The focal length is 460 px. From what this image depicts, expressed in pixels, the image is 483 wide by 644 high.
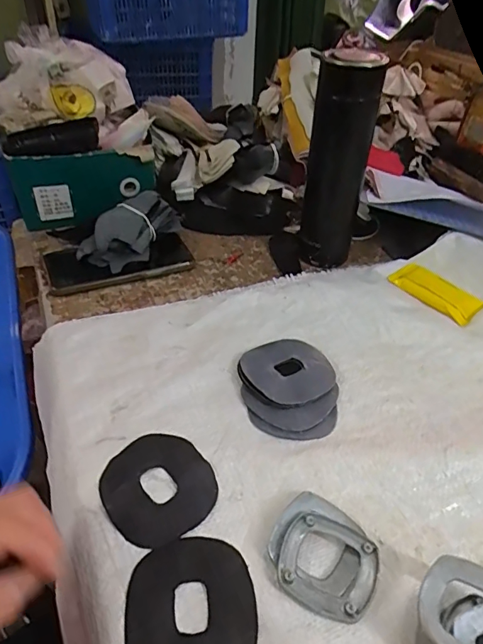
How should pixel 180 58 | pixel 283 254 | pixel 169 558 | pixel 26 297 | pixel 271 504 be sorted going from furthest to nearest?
pixel 180 58
pixel 26 297
pixel 283 254
pixel 271 504
pixel 169 558

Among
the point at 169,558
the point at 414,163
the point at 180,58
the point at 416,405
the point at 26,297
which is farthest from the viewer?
the point at 180,58

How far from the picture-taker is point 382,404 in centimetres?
41.4

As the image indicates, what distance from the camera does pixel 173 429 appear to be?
0.378m

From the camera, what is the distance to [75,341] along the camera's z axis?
441 millimetres

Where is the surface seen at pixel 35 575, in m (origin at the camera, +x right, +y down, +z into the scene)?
(-0.107, 0.132, 0.241)

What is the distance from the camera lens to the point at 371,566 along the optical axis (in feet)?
0.974

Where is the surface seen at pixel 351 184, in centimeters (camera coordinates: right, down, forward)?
(12.3, -15.5, 52.1)

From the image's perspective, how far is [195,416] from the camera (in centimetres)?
39.0

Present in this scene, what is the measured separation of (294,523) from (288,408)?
10.3cm

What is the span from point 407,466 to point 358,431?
47 millimetres

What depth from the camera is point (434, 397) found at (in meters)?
0.421

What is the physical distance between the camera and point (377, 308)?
0.500 metres

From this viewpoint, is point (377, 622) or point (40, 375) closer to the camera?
point (377, 622)

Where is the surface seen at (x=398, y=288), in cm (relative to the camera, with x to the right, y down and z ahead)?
(18.1, -3.8, 53.4)

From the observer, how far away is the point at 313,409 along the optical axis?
39.9 cm

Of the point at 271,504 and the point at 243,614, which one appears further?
the point at 271,504

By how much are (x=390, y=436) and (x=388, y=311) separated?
0.525 ft

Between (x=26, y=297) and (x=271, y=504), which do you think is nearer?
(x=271, y=504)

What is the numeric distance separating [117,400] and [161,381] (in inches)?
1.66

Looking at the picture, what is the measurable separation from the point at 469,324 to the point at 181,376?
12.29 inches

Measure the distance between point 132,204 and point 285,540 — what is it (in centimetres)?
43.1

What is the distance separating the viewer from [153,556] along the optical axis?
0.995 ft
